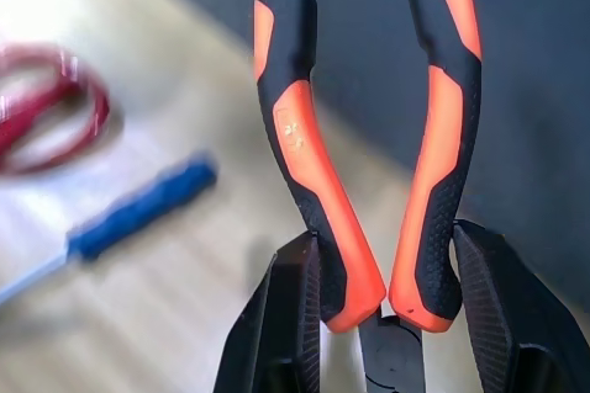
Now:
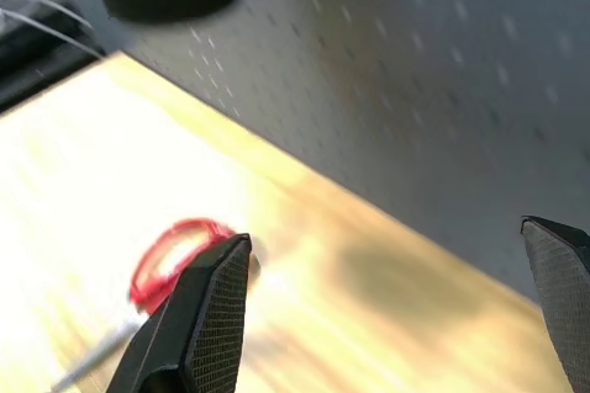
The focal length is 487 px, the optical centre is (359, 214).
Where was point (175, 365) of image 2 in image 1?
on the gripper
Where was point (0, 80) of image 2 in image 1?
out of view
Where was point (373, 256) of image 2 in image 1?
hidden
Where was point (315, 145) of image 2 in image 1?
out of view
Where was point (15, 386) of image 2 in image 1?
out of view
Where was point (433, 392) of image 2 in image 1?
hidden
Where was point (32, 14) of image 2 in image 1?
out of view
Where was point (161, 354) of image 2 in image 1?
on the gripper
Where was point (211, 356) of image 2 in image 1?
on the gripper
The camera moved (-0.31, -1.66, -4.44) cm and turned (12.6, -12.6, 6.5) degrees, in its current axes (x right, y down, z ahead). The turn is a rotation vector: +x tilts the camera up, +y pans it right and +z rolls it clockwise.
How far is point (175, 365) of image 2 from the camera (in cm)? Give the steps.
In image 1: it moves with the camera, so can't triangulate
Depth ≈ 7.7 cm
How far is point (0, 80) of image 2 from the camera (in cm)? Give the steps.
In image 1: out of view, so can't triangulate
Depth ≈ 61.8 cm
